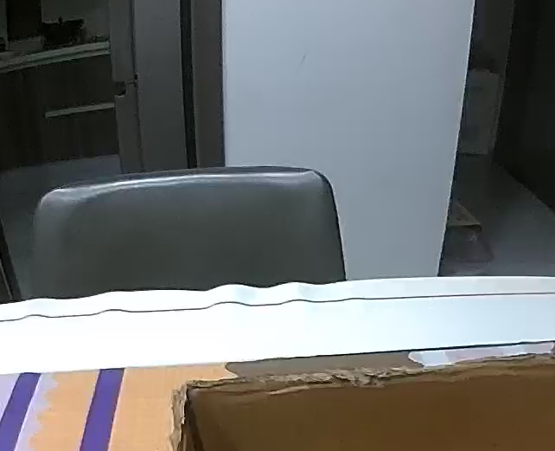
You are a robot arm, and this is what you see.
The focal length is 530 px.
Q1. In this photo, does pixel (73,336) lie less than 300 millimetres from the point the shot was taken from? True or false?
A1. False

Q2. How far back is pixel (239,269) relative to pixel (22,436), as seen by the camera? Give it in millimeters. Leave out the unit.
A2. 226

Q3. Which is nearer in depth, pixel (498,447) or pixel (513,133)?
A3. pixel (498,447)

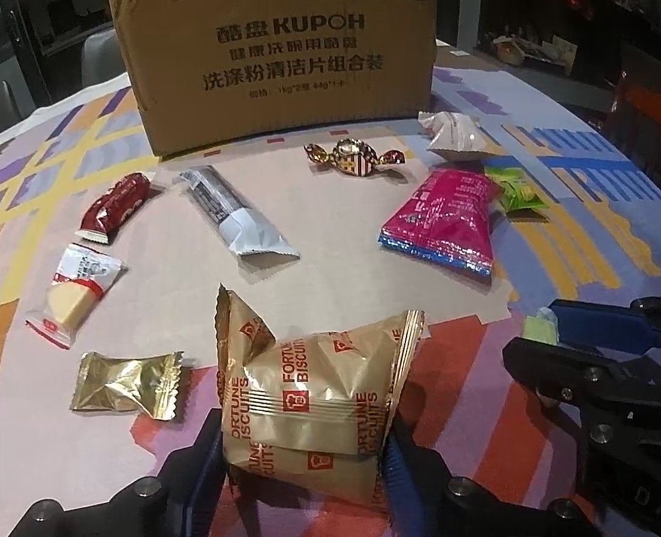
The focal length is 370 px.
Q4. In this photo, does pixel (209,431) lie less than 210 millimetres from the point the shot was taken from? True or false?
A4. True

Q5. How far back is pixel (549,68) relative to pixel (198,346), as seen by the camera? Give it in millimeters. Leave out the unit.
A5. 1708

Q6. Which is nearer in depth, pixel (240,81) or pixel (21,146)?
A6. pixel (240,81)

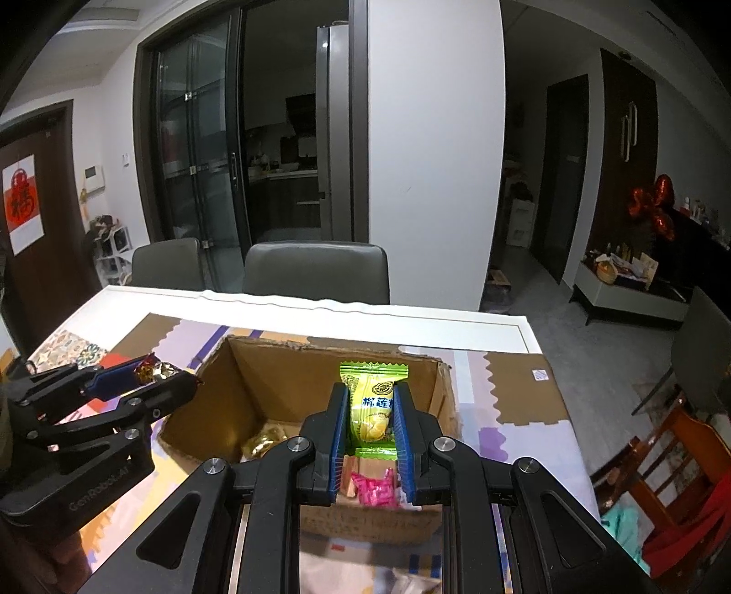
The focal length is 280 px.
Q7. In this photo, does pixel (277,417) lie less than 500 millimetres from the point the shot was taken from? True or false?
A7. True

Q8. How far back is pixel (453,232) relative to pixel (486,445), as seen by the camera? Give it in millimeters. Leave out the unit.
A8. 914

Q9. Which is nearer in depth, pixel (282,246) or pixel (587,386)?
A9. pixel (282,246)

